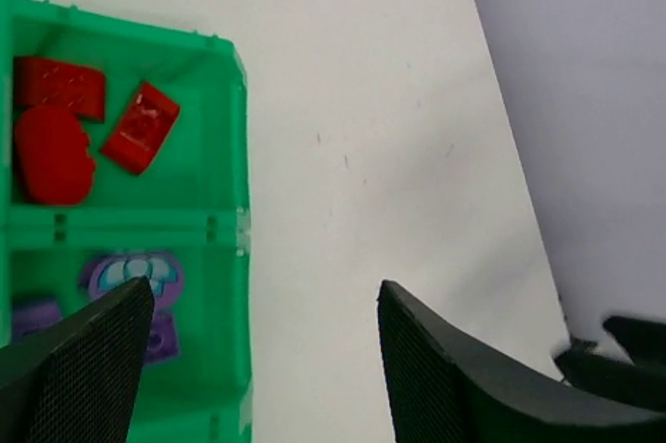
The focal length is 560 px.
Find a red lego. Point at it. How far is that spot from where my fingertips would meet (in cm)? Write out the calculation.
Where the fingertips would meet: pixel (262, 288), depth: about 14.9 cm
Red lego: pixel (146, 124), depth: about 37.4 cm
Forward = object depth - fingertip depth = 37.4 - 14.9 = 22.5 cm
Right of the fingertips: about -8.7 cm
Down from the fingertips: about -8.3 cm
Distance = sqrt(forward^2 + right^2 + down^2) = sqrt(22.5^2 + (-8.7)^2 + (-8.3)^2) = 25.5 cm
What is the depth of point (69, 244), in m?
0.290
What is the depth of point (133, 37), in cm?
31.7
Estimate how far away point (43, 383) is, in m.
0.085
